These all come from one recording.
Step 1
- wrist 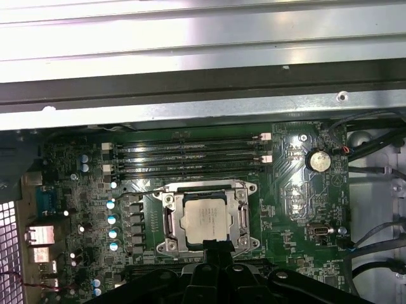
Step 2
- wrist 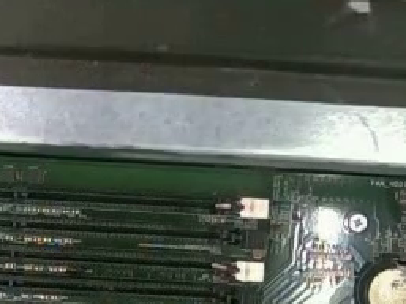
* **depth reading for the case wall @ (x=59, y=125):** 7.2 centimetres
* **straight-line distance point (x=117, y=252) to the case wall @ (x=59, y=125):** 15.1 centimetres
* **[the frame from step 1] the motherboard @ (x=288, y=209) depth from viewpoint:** 25.1 centimetres
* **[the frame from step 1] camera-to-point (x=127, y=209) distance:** 25.2 centimetres
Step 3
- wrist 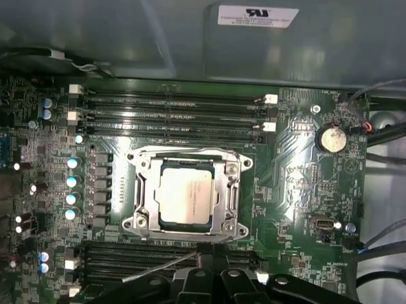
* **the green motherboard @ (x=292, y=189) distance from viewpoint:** 22.4 centimetres
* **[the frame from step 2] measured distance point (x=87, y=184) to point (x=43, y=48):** 14.9 centimetres
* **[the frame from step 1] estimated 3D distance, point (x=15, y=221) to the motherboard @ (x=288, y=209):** 25.2 centimetres
